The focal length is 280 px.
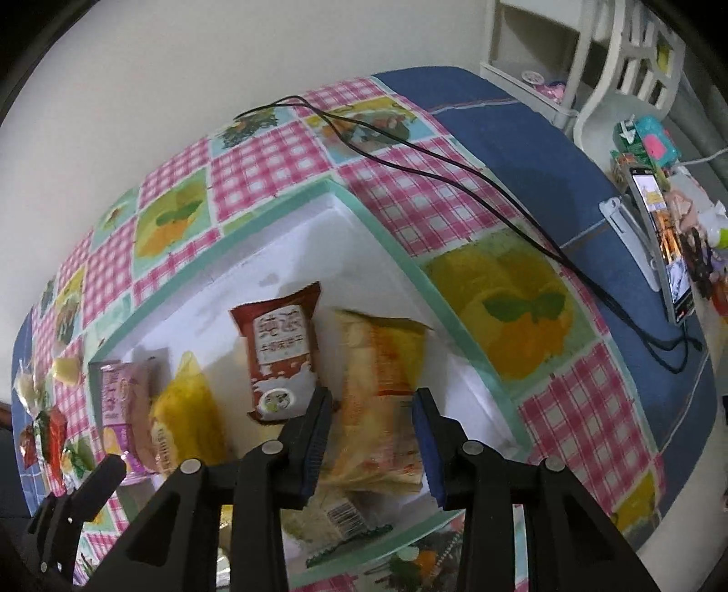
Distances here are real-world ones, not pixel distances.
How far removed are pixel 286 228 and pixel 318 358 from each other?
11.4cm

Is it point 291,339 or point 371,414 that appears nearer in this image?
point 371,414

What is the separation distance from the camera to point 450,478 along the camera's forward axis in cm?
6.7

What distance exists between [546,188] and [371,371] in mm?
251

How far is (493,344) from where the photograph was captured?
0.567 ft

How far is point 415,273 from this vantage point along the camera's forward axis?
0.546ft

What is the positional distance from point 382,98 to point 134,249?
1.182 ft

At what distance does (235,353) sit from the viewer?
0.18 metres

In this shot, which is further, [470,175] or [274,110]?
[274,110]

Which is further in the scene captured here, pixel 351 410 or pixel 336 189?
pixel 336 189

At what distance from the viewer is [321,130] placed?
0.26 m

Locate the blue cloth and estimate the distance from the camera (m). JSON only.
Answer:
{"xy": [523, 136], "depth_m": 0.245}

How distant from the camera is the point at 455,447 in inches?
3.02

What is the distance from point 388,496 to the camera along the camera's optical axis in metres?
0.14

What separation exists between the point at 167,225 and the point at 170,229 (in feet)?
0.03

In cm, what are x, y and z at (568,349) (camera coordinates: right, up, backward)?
(14.5, -2.1, -16.5)

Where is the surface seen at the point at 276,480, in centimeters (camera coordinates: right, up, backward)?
(-2.6, -4.5, -6.7)

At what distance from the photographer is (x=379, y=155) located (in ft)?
0.78
